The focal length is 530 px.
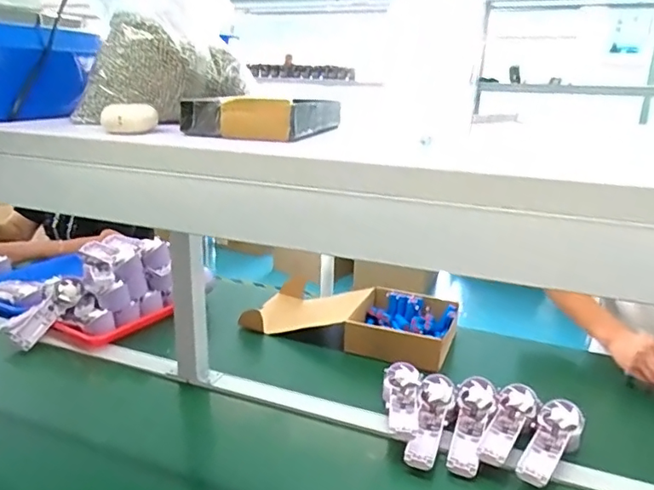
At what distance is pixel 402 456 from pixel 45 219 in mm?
1498

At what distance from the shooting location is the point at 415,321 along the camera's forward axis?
111.9cm

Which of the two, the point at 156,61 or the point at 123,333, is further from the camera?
the point at 123,333

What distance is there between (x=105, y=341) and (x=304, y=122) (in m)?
0.865

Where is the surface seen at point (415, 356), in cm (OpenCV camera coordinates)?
(16.8, 21.1, 100.3)

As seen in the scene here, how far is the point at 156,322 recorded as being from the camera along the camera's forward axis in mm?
1163

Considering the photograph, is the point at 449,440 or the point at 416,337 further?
the point at 416,337

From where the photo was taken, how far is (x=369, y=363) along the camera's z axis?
3.433ft

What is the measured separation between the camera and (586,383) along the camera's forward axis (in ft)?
3.323

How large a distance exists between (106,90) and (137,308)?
0.796 metres

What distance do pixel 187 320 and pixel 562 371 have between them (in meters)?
0.735

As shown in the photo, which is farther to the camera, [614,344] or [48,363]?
[48,363]

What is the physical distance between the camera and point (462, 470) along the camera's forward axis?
2.441ft

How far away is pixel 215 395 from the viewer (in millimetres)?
967

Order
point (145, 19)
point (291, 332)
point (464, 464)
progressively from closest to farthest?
point (145, 19) < point (464, 464) < point (291, 332)

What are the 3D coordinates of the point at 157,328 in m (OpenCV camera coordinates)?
(-0.376, 0.185, 1.167)

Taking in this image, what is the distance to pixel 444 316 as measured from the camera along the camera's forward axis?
1114mm

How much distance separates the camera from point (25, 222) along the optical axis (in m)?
1.753

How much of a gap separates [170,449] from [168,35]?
1.121 m

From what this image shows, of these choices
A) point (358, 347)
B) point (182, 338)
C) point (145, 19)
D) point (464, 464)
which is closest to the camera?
point (145, 19)

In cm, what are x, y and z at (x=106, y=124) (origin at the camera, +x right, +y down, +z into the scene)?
(-15.8, -8.6, 37.7)

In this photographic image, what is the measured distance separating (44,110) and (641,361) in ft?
3.236

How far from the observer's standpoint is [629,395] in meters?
0.956
